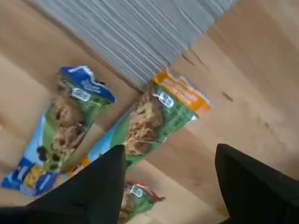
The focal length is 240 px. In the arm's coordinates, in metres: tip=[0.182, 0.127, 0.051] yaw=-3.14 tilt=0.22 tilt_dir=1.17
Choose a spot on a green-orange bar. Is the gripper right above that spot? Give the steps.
Green-orange bar: at (155, 123)
Spot straight below the gripper: (172, 89)
Offset right in the picture ~ -0.011 m
Offset up in the picture ~ -0.024 m
Picture right, in the arm's axes = (cos(yaw), sin(yaw)) = (cos(-3.14), sin(-3.14)) = (-1.000, -0.002)
Picture up, in the arm's axes = (-sin(yaw), cos(yaw)) = (0.002, -1.000)
Move = offset right * picture right + offset up * picture up = -0.011 * (-1.000, -0.002) + (-0.024) * (0.002, -1.000) = (0.011, 0.024) m
Target = tip + move = (0.182, 0.127) + (0.011, 0.024) = (0.193, 0.151) m
Distance to move = sqrt(0.011**2 + 0.024**2) = 0.026 m
Lined up (within 0.02 m)? 0.026 >= 0.02, so no
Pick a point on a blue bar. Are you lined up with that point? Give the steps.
Blue bar: at (57, 127)
Spot straight below the gripper: (172, 89)
Offset right in the picture ~ -0.080 m
Offset up in the picture ~ -0.028 m
Picture right, in the arm's axes = (cos(yaw), sin(yaw)) = (cos(-3.14), sin(-3.14)) = (-1.000, -0.002)
Picture up, in the arm's axes = (-sin(yaw), cos(yaw)) = (0.002, -1.000)
Move = offset right * picture right + offset up * picture up = -0.080 * (-1.000, -0.002) + (-0.028) * (0.002, -1.000) = (0.080, 0.028) m
Target = tip + move = (0.182, 0.127) + (0.080, 0.028) = (0.262, 0.155) m
Distance to move = sqrt(0.080**2 + 0.028**2) = 0.085 m
Lined up (within 0.02 m)? 0.085 >= 0.02, so no
